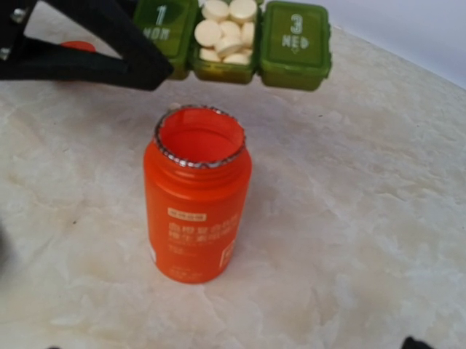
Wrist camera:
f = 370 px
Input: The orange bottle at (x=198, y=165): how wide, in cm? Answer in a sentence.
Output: The orange bottle at (x=198, y=165) is roughly 4.8 cm across.
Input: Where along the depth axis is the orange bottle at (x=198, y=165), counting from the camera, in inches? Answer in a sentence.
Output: The depth of the orange bottle at (x=198, y=165) is 6.0 in.
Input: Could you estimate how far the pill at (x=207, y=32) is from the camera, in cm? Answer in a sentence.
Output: The camera is separated from the pill at (x=207, y=32) by 14.9 cm.
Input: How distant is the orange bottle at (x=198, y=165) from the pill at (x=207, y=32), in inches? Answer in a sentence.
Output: A straight line from the pill at (x=207, y=32) to the orange bottle at (x=198, y=165) would be 2.2 in long.
